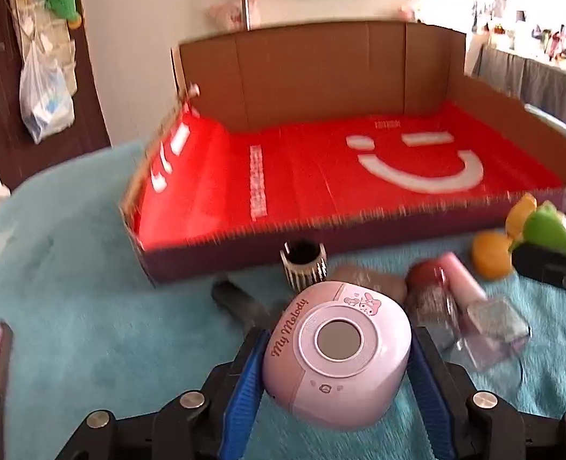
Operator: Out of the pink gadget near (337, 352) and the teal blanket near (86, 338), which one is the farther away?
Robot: the teal blanket
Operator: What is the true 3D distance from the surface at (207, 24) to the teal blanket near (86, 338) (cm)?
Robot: 137 cm
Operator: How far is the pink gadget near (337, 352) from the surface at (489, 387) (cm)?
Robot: 11 cm
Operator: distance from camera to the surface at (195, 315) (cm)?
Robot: 20 cm
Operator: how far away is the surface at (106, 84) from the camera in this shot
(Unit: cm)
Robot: 126 cm
